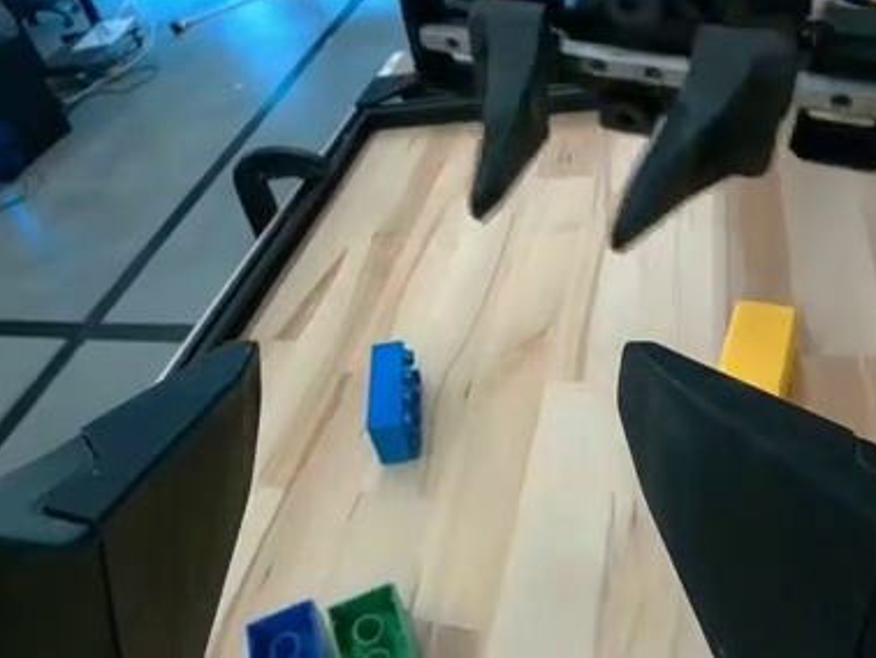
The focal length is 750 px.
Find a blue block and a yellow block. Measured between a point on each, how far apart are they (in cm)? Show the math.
Blue block: at (395, 383), depth: about 42.3 cm
Yellow block: at (758, 353), depth: about 37.0 cm
Gap in the image plane: about 18.1 cm
Depth gap = 42.3 - 37.0 = 5.3 cm
Total distance = sqrt(gap in the image plane^2 + depth gap^2) = sqrt(18.1^2 + 5.3^2) = 18.9 cm
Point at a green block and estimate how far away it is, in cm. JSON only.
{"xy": [367, 619], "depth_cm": 32.7}
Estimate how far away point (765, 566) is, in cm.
7.3
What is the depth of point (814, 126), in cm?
26.3
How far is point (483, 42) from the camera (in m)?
0.28
